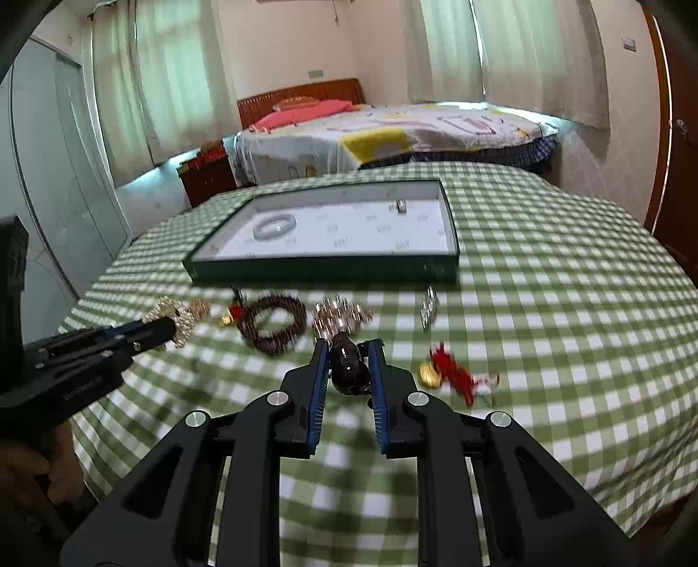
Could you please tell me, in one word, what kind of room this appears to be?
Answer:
Bedroom
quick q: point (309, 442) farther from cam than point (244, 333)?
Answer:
No.
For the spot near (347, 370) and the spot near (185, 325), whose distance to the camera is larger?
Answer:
Farther: the spot near (185, 325)
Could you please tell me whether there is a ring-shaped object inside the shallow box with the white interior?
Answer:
Yes, there is a pale ring-shaped object inside the box.
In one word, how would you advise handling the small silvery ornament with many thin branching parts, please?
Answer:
Gently
